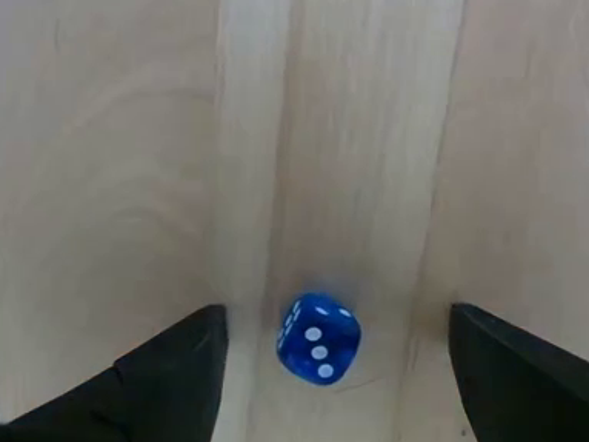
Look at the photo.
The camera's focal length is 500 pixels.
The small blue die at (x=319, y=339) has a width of 17 mm.
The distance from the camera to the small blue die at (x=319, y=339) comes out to 102 mm.
